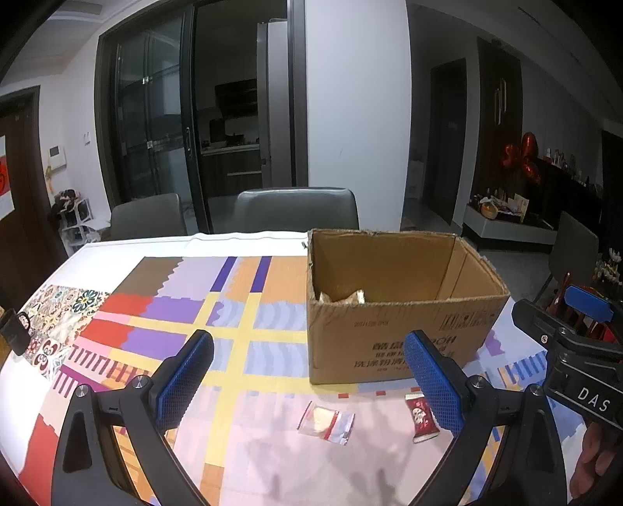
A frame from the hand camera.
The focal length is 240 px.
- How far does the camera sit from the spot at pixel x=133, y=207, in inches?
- 28.6 inches.
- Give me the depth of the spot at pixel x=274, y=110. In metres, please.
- 1.236 metres.
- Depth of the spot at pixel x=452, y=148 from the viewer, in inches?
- 88.4 inches.
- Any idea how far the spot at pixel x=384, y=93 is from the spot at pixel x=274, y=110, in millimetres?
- 663 millimetres.
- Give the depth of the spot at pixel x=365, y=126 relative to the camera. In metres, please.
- 1.123 metres.
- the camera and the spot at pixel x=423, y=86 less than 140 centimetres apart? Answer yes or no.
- No.
